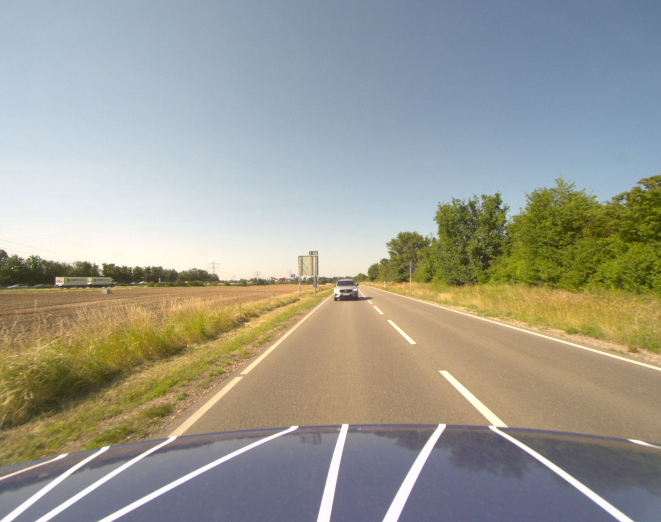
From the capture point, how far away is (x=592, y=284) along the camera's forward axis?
10.7 meters

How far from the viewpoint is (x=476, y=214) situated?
22073 millimetres

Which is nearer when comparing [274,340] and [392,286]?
[274,340]

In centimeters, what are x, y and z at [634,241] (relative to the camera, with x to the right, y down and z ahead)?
(1087, -69, 970)

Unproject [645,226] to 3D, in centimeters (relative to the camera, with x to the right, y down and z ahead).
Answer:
(1037, -111, 895)

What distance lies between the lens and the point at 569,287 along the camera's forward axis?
462 inches

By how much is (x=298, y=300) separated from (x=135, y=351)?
1849 centimetres

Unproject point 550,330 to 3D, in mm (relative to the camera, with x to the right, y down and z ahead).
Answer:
(6737, 2111, 8252)

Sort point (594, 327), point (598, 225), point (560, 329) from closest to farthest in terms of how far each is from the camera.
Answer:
point (594, 327)
point (560, 329)
point (598, 225)

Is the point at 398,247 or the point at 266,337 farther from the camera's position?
the point at 398,247

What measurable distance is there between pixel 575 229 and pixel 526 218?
2.10 metres

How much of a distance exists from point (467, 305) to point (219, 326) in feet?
38.1

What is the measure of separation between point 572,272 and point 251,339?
13.2 meters

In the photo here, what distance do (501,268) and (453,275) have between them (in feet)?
15.4

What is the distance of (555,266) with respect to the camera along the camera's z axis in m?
12.5

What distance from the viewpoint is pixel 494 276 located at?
18299 millimetres

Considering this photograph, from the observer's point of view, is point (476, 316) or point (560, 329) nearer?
point (560, 329)

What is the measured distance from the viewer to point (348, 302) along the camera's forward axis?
67.8ft

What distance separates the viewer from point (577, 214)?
36.6ft

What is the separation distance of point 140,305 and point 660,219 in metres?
31.6

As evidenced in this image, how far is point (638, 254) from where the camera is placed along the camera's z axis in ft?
29.4

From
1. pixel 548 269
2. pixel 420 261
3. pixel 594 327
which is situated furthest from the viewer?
pixel 420 261

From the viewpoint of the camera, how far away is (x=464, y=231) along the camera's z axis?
2257 cm
